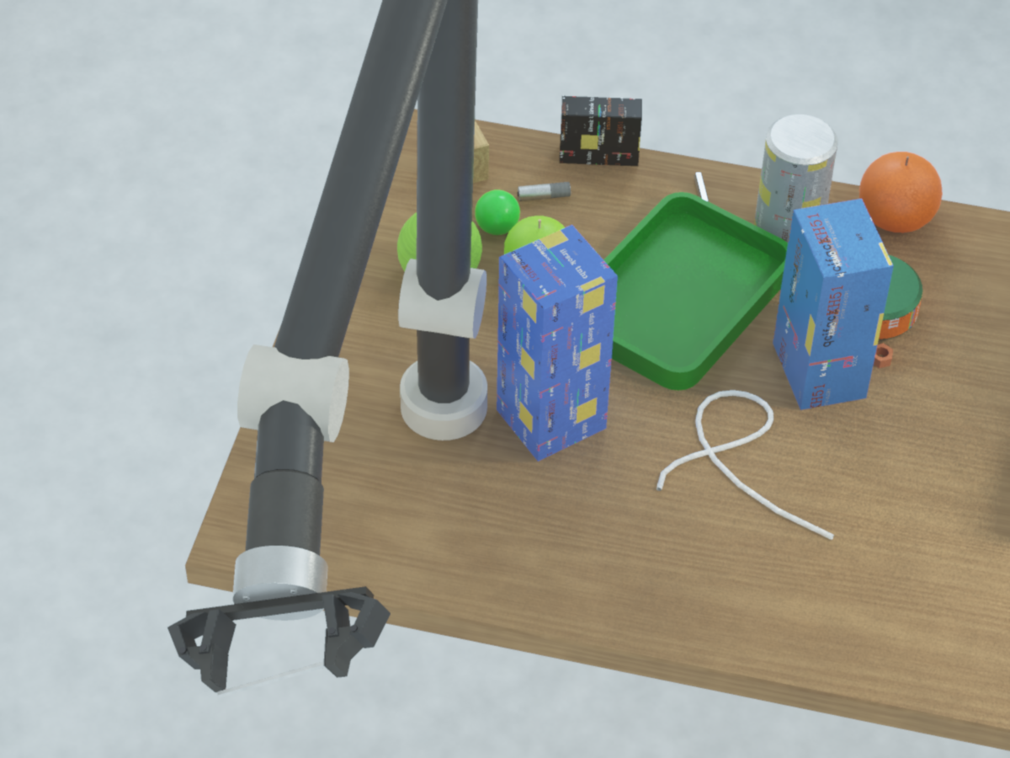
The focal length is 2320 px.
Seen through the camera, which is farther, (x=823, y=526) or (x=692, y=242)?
(x=692, y=242)

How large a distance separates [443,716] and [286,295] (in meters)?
0.703

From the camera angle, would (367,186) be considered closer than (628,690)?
Yes

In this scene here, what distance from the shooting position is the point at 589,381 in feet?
6.552

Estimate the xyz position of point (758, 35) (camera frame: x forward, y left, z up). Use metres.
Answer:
(3.511, -0.383, 0.518)

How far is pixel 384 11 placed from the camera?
1644mm

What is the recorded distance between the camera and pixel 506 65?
11.352 feet

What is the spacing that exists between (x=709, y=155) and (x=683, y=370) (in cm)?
131.0

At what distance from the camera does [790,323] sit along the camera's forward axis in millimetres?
2064

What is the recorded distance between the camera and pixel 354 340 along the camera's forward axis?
2.127m

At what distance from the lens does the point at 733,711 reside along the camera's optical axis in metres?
2.736

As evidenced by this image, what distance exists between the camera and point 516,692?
2749 mm

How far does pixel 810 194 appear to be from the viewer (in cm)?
214.7

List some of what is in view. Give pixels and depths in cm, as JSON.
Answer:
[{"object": "battery", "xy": [544, 191], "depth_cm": 223.8}, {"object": "box", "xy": [831, 303], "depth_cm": 197.6}]

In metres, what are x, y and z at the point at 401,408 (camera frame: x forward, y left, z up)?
(2.058, 0.091, -0.026)

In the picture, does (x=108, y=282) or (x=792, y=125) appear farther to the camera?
(x=108, y=282)

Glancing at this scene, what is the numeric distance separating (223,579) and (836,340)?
566 mm

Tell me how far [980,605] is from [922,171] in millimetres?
450
